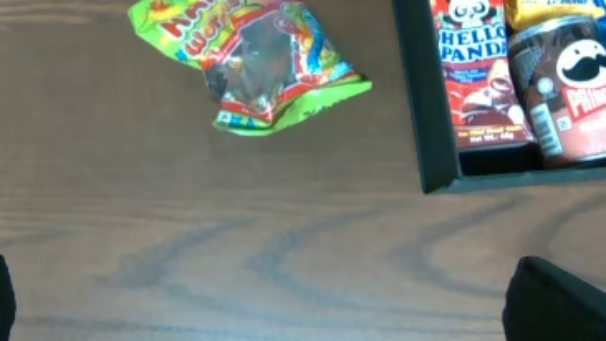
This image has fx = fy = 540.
the yellow snack packet at pixel (542,0) sideways correction - Right by 0.215 m.
the small snack can at pixel (583,118) lateral side vs the fingertips - Right.
jaw tips to the small snack can at pixel (583,118) forward along the approach axis - 0.246 m.
fingers to the yellow snack packet at pixel (542,0) forward along the approach axis - 0.318 m.
